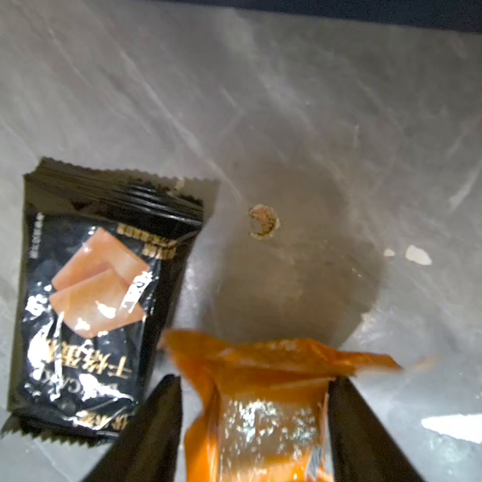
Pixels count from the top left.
How far does the camera sit from the orange cookie seen at [257, 424]? I need it in meters. approx. 0.083 m
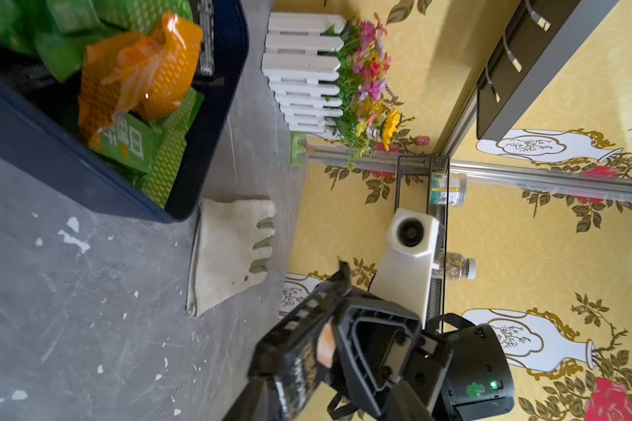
How far does the camera sit from the black packet seen at [300, 367]? I need it in meters. approx. 0.118 m
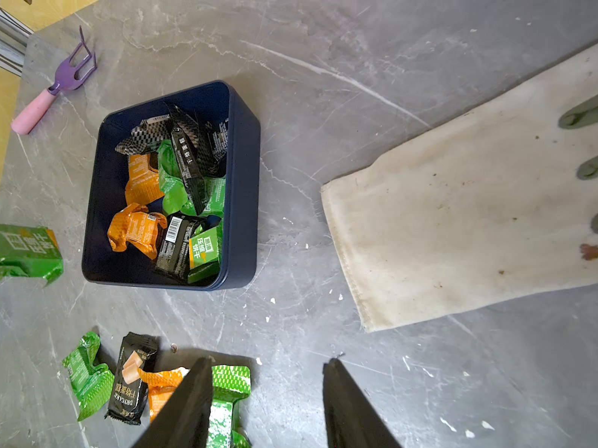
How far does the camera sit from the cookies? I need it in meters. approx. 0.288 m
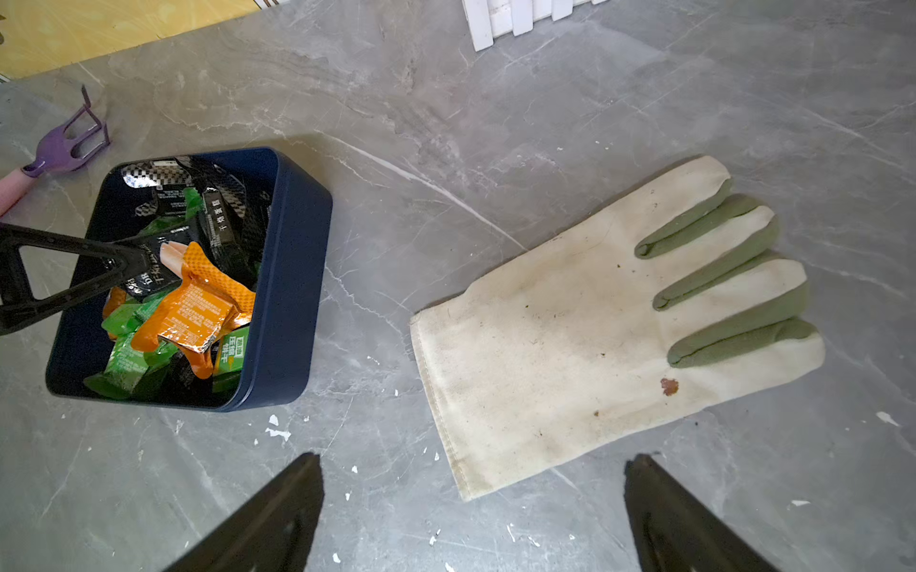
How far does the camera sit from the pale glove? I need it in meters. approx. 0.222 m
